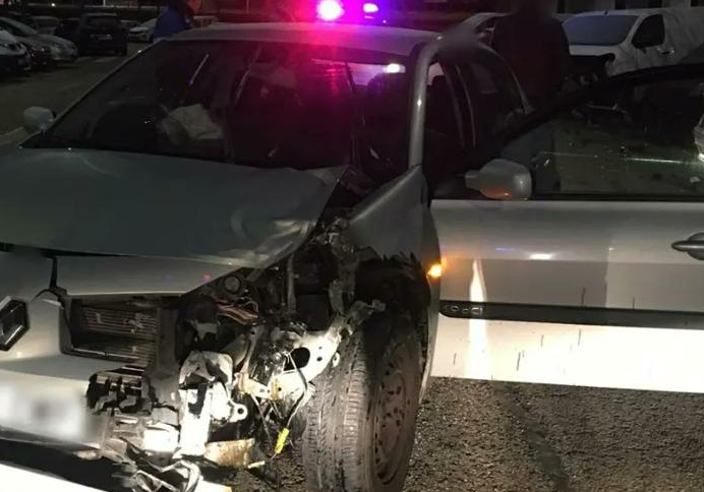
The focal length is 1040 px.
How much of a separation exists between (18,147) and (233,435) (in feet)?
6.37

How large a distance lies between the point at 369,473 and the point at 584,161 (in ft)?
7.89

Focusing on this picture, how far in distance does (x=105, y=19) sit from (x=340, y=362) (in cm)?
3036

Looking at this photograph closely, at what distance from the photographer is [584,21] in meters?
17.5

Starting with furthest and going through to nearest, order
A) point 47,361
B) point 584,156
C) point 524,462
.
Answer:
point 584,156, point 524,462, point 47,361

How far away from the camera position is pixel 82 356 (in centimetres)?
286

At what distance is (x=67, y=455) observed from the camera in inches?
112

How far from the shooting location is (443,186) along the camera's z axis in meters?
3.95

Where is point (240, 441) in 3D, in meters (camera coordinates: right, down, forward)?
(-0.31, 0.53, 2.85)

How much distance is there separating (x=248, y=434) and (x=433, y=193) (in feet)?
4.70

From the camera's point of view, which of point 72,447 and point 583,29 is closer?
point 72,447

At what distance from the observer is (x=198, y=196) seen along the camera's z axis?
3462 millimetres

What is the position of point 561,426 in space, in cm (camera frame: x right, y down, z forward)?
(87, 75, 444)

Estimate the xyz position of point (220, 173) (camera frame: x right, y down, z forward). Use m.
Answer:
(-0.49, -0.27, 3.81)

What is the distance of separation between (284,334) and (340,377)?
228 millimetres

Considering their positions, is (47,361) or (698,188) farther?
(698,188)

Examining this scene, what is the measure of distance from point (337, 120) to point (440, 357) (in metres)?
1.18

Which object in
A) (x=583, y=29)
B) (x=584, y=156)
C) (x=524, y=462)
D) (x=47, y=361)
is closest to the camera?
(x=47, y=361)

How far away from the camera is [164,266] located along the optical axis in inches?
117

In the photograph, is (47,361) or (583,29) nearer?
(47,361)

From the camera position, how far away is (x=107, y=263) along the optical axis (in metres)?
2.95

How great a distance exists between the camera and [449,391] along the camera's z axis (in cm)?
481

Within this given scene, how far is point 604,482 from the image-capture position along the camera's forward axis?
154 inches
